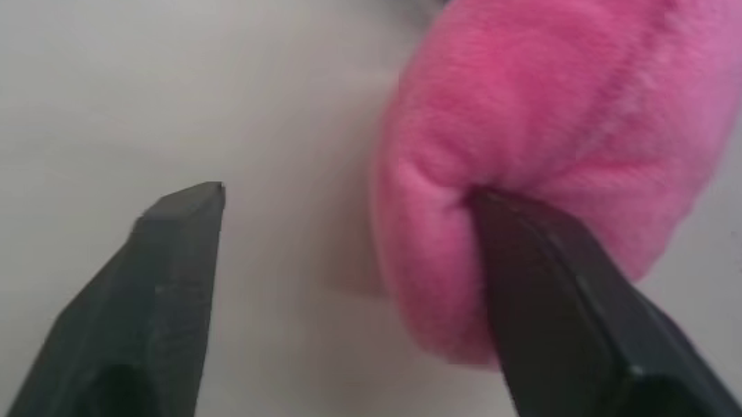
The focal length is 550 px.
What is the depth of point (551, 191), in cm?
9.0
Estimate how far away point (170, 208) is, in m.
0.082
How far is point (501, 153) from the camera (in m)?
0.090
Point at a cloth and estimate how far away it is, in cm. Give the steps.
Pixel: (576, 81)
Edge pixels: (438, 20), (700, 189)
Size in the image = sqrt((700 - 438)**2 + (189 - 20)**2) = 312 px
True size ~ 5.3 cm
Depth = focal length * true size / size in the image = 550 * 5.3 / 312 = 9.3 cm
